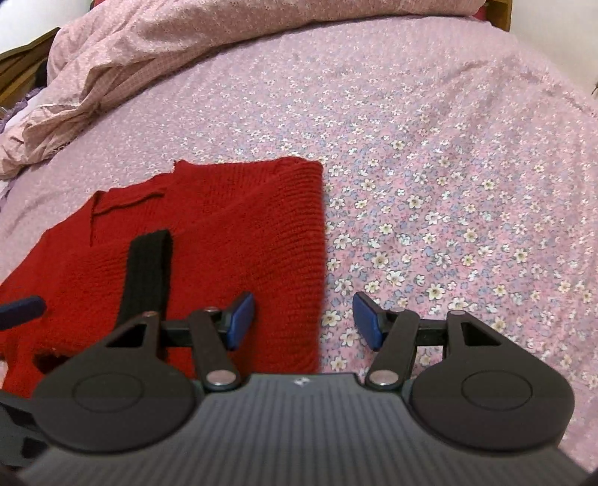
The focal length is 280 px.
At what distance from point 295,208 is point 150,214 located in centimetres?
16.0

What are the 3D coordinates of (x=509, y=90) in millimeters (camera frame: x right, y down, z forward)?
(265, -181, 248)

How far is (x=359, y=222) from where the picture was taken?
19.9cm

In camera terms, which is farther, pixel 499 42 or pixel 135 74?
pixel 135 74

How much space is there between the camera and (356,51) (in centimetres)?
37.2

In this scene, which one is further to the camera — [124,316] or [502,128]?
[502,128]

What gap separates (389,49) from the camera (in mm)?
362

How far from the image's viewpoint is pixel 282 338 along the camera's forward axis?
0.131 m

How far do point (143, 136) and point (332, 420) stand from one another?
45.5 cm

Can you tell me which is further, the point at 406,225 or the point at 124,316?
the point at 406,225

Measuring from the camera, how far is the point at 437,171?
20.6cm

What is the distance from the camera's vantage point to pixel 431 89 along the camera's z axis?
0.274 meters

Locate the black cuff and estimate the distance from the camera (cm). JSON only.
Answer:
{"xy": [150, 273], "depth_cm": 16.4}

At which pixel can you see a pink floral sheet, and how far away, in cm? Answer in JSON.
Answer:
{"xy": [449, 187], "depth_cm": 19.8}

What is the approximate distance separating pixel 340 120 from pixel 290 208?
0.455ft

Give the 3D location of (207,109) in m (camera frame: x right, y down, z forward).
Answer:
(-0.139, -0.176, 0.359)

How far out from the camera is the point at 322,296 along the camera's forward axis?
0.521 feet

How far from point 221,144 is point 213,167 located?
6.0 centimetres

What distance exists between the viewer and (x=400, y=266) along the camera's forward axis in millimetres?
174
